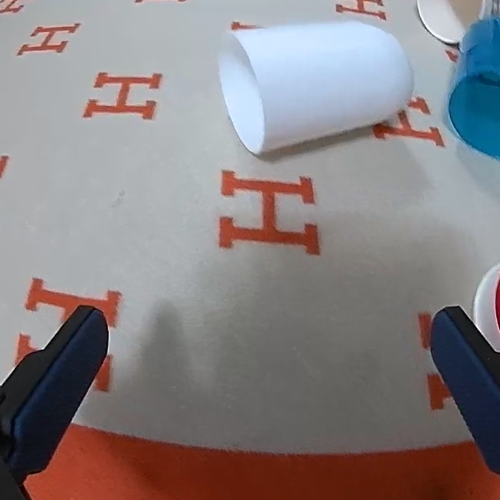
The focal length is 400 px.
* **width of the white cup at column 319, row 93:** 59mm
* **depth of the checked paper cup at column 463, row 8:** 280mm
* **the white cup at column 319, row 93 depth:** 181mm
